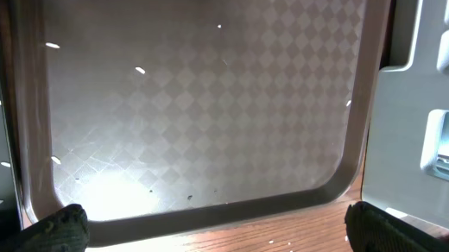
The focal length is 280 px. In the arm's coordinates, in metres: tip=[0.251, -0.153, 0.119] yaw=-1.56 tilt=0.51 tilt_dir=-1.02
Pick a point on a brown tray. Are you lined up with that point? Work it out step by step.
Brown tray: pixel (202, 78)
Spot straight below the gripper: (141, 132)
Error right in the picture ≈ 0.048 m
Error up in the picture ≈ 0.039 m
Picture right, in the arm's axes = (cos(yaw), sin(yaw)) = (cos(-1.56), sin(-1.56)) = (0.011, -1.000)
Picture up, in the arm's axes = (-sin(yaw), cos(yaw)) = (1.000, 0.011)
Move = error right × picture right + error up × picture up = 0.048 × (0.011, -1.000) + 0.039 × (1.000, 0.011) = (0.040, -0.048) m
Goal = tip + move = (0.251, -0.153) + (0.040, -0.048) = (0.291, -0.201) m
Distance to move = √(0.040² + (-0.048)²) = 0.062 m
Lined up (within 0.02 m)? 0.062 ≥ 0.02, so no
